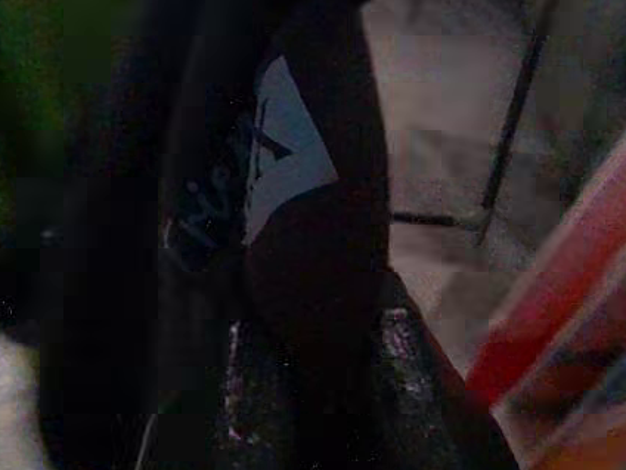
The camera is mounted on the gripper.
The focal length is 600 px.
When you look at this photo, can you tell me which of the two, pixel (x=461, y=256) or pixel (x=430, y=374), is positioned farther away from the camera that took it? The farther one is pixel (x=461, y=256).
Estimate how far from the lens pixel (x=482, y=293) is. It's about 0.882 meters away.
I'd like the distance from the camera to pixel (x=179, y=220). That's 0.093 meters.
Let me know the depth of pixel (x=262, y=333). Its depth is about 0.063 meters.
Estimate the true distance between pixel (x=368, y=325) and pixel (x=321, y=121). My estimate is 0.023 meters.
